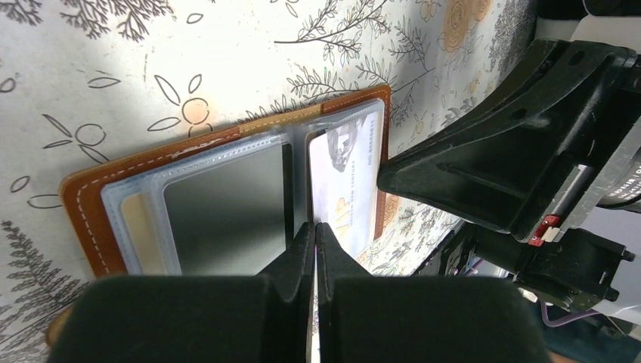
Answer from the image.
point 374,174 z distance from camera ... 18.0 centimeters.
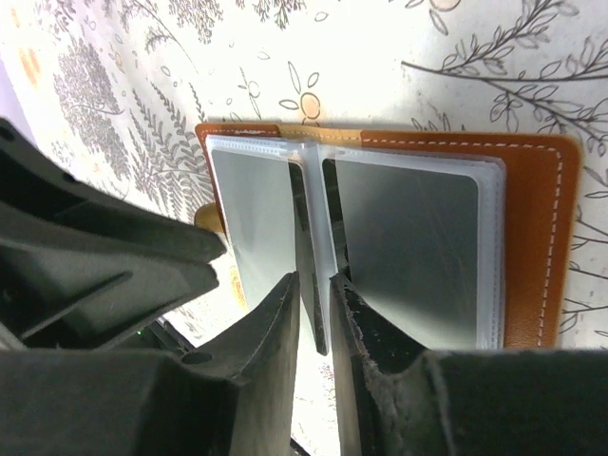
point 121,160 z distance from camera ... 31.5 centimeters.
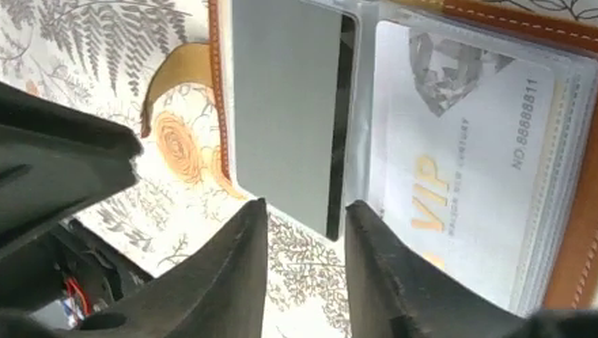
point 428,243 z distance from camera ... 18.2 centimeters.
